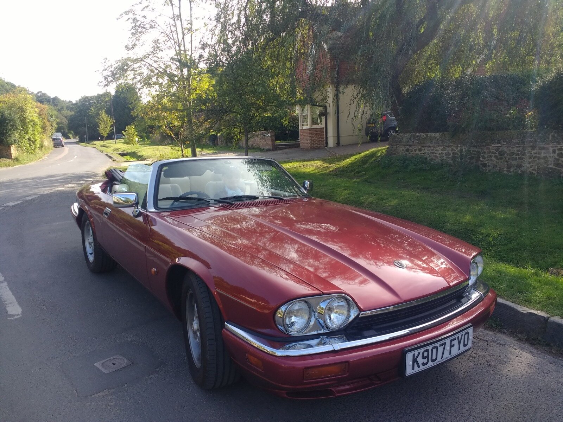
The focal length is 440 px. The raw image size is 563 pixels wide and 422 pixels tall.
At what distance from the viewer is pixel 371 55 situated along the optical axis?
9.48 metres

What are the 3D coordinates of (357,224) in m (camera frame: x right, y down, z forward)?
(0.60, 0.10, 3.47)

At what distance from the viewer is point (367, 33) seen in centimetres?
923

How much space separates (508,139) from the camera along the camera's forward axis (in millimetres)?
8781

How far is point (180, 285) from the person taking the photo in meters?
3.19

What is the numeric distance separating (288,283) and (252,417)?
86 cm

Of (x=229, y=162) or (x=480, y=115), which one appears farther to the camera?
(x=480, y=115)

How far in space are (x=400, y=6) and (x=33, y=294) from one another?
828 centimetres

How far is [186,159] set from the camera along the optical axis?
406cm

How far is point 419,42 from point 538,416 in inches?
349

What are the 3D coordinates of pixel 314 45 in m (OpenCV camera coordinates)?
(0.73, -3.63, 9.70)

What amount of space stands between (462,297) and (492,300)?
0.27 m

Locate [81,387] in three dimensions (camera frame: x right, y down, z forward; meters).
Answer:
(-1.29, 1.14, 2.85)

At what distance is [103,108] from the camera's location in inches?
2805

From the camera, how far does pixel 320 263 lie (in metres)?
2.60

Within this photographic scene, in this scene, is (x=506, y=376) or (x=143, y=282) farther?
(x=143, y=282)

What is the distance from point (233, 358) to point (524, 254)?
4074 millimetres

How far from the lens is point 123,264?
13.5ft

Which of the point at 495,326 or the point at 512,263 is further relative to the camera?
the point at 512,263

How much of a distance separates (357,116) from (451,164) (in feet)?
8.11

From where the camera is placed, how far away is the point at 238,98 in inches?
413

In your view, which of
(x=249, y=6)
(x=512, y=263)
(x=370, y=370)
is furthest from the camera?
(x=249, y=6)

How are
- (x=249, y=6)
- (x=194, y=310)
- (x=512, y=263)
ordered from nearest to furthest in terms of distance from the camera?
(x=194, y=310)
(x=512, y=263)
(x=249, y=6)
